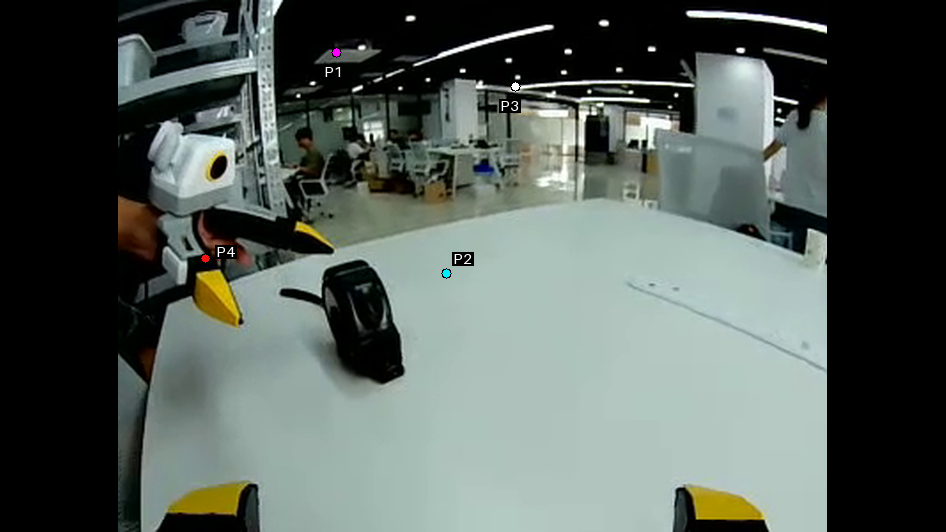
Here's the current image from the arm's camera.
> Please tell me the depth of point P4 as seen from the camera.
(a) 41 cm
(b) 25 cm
(b)
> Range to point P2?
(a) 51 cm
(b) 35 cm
(a)
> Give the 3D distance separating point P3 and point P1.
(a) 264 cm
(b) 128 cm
(a)
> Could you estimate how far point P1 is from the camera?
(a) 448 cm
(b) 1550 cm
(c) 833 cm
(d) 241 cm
(a)
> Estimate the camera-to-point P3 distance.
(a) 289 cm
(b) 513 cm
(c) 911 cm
(b)
